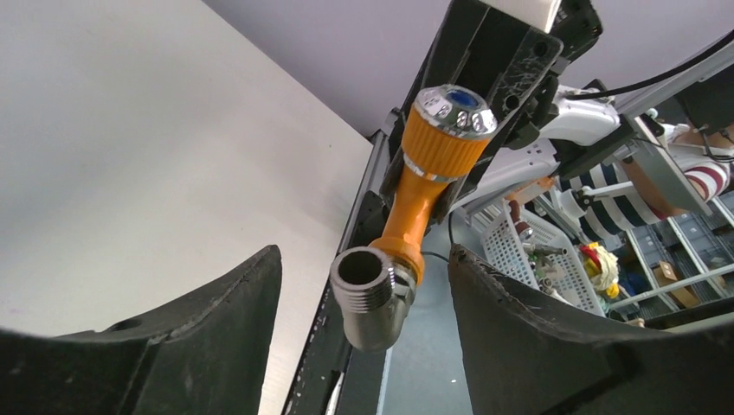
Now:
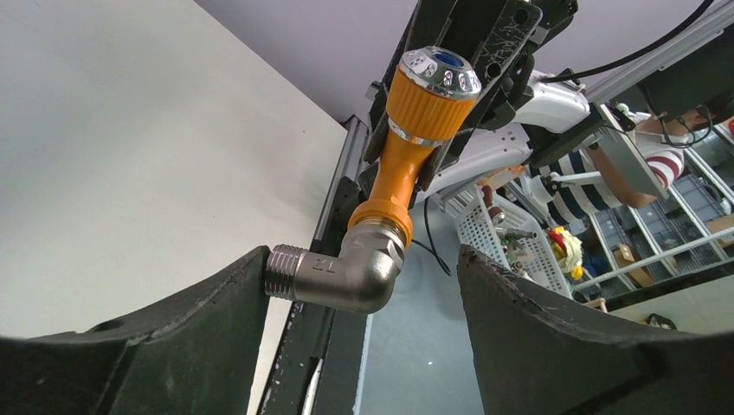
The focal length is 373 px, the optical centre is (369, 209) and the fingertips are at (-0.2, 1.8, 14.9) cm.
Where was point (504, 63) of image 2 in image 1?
[523, 95]
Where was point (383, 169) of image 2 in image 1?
[398, 203]
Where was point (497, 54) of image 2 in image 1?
[515, 86]
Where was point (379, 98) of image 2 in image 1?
[398, 127]
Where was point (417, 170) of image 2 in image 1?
[431, 205]
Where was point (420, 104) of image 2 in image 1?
[434, 143]
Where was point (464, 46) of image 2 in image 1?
[482, 78]
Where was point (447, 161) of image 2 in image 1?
[465, 190]
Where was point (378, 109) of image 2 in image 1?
[397, 137]
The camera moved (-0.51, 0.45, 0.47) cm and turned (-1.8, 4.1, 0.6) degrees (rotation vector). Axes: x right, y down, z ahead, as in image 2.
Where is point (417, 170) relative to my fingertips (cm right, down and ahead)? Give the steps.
In image 1: (431, 205)
Lens distortion: too large to triangulate
Depth by eye ≈ 18.9 cm
Right of the camera = (x − centre x) × depth ÷ focal length = (417 − 369) × 18.9 ÷ 373 = 2.4 cm
Down from the camera = (y − centre y) × depth ÷ focal length = (170 − 209) × 18.9 ÷ 373 = -2.0 cm
Offset = (right, down, depth) − fingertips = (2.4, -2.0, 18.9) − (-0.2, 1.8, 14.9) = (2.6, -3.8, 4.0) cm
Between the fingers? no
